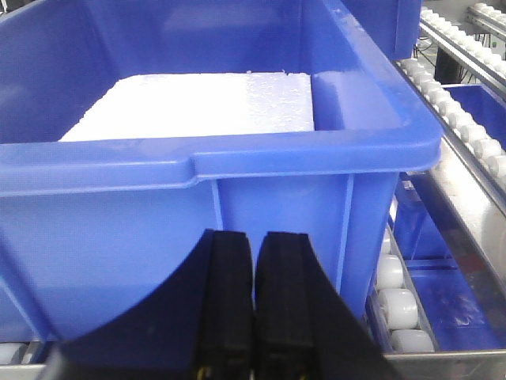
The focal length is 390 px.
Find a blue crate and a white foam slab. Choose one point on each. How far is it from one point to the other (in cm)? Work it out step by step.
Blue crate: pixel (238, 158), depth ≈ 16.9 cm
White foam slab: pixel (198, 107), depth ≈ 43.1 cm
Gap in the image plane ≈ 8.1 cm
Depth gap = 43.1 - 16.9 = 26.2 cm
Distance = √(gap in the image plane² + depth gap²) = √(8.1² + 26.2²) = 27.4 cm
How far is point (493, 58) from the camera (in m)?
0.688
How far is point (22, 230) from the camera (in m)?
0.219
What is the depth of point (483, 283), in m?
0.297
